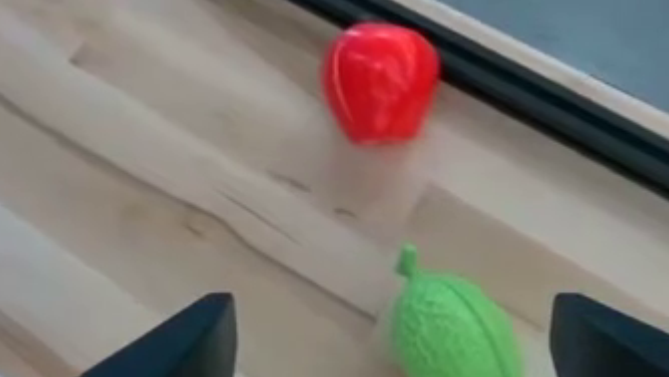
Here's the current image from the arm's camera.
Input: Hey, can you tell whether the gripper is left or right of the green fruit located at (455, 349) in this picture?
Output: left
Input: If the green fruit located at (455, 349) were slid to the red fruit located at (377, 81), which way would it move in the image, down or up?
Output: up
